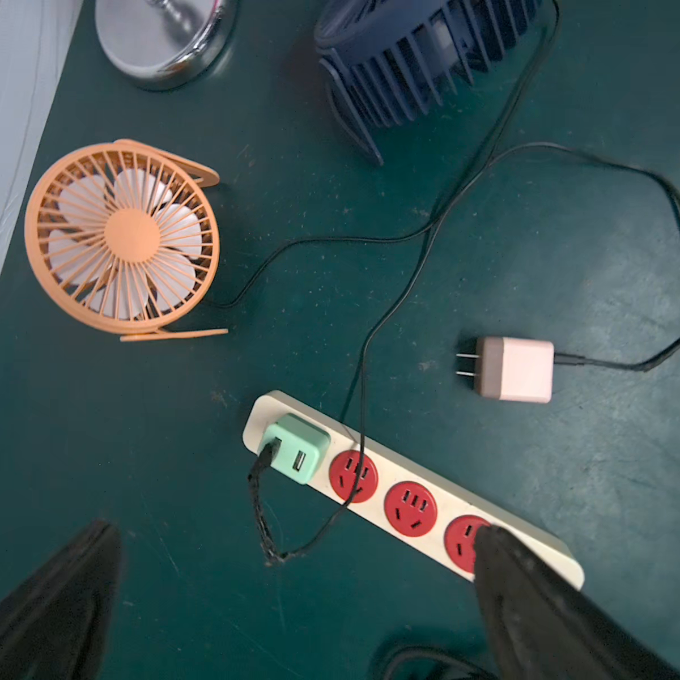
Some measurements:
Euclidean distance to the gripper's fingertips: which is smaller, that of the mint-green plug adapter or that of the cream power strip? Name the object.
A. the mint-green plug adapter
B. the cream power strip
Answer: A
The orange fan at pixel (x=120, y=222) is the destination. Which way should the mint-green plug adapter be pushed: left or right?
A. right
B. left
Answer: B
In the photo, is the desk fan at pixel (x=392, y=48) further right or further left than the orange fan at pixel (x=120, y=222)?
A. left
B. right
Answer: B
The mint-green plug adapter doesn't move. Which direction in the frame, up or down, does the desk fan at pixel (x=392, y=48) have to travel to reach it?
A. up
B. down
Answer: B
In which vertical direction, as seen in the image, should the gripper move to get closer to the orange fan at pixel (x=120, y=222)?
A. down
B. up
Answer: B
